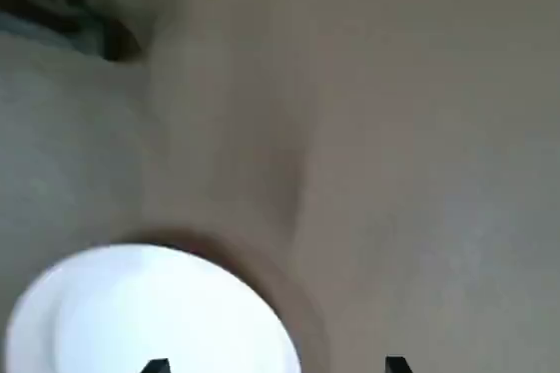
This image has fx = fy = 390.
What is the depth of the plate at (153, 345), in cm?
25.1
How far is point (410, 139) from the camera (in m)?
0.210
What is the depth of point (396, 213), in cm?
22.2
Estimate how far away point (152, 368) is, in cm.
12.9
